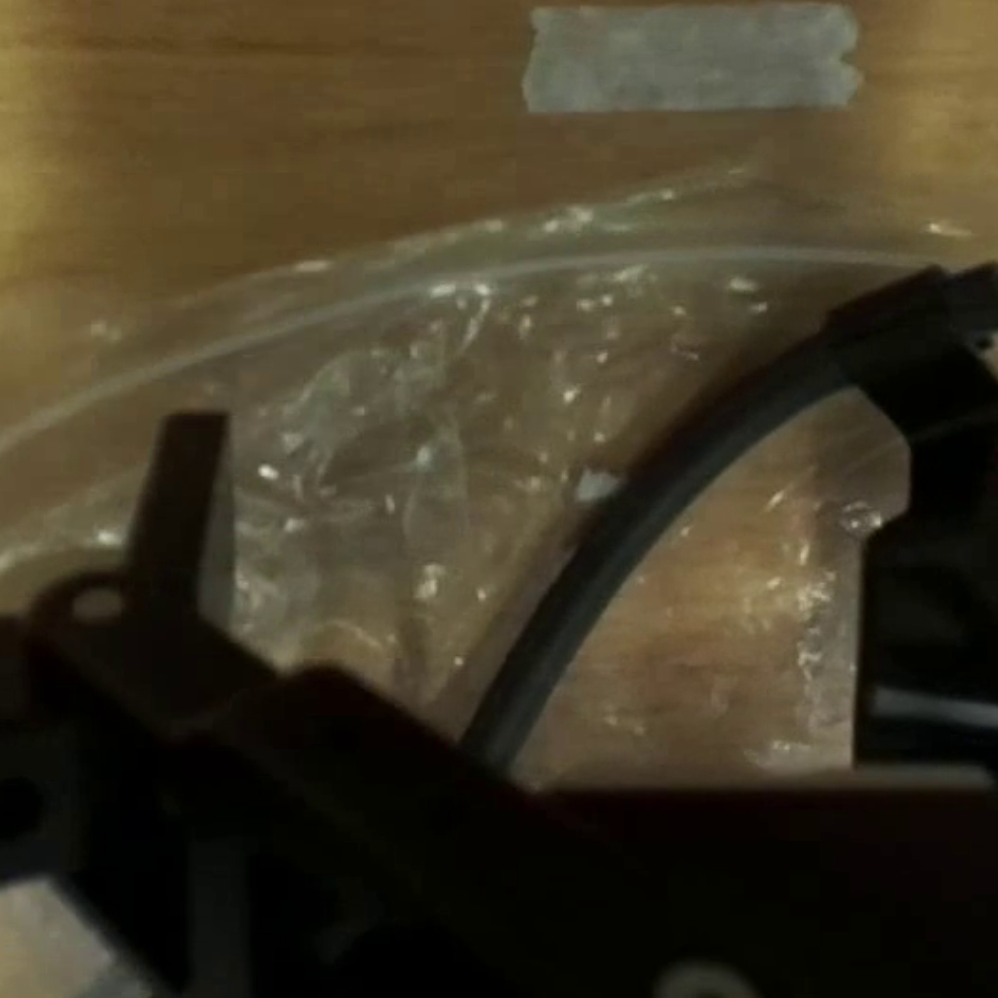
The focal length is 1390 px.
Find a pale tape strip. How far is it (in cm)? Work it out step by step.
Position in the image: (691, 59)
Opposite edges: (526, 62), (852, 55)
Size in the image = √((852 − 526)² + (62 − 55)²) = 326 px
Physical size ≈ 4.0 cm
Distance = focal length × physical size / size in the image = 1390 × 4.0 / 326 = 17.1 cm
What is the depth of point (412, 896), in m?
0.08
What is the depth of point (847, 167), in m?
0.18
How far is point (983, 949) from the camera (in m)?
0.08
